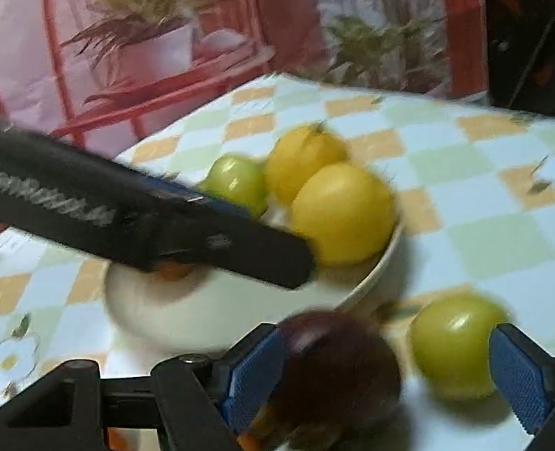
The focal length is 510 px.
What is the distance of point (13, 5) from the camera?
0.78 m

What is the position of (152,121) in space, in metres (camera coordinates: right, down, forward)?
(-0.244, -0.193, 0.967)

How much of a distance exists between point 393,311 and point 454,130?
0.21m

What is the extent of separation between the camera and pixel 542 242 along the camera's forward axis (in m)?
0.27

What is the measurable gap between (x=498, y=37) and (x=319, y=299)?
109.8 cm

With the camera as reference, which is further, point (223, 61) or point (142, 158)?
point (223, 61)

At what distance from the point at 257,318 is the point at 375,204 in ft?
0.29

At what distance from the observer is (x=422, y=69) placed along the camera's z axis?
107.0 centimetres

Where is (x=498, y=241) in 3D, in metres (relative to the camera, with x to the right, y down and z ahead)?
(0.128, 0.010, 0.284)

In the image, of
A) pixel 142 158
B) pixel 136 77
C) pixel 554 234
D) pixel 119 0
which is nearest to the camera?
pixel 554 234

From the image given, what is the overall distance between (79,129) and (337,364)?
88.5 cm

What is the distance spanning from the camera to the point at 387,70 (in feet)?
3.45

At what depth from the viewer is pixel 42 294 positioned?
377 millimetres

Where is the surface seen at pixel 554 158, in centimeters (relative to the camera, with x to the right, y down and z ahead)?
(20.0, -4.9, 33.8)

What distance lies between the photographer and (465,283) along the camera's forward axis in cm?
26.4

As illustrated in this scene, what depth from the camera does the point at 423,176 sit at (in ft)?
1.20

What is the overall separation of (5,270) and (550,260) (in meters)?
0.43

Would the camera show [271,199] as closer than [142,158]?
Yes

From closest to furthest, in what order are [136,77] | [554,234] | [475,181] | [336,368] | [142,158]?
1. [336,368]
2. [554,234]
3. [475,181]
4. [142,158]
5. [136,77]

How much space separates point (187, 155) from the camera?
0.51 metres

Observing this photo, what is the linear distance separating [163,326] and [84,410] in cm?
23.1

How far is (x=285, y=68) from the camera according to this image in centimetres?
99.7

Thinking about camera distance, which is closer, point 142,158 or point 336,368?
point 336,368
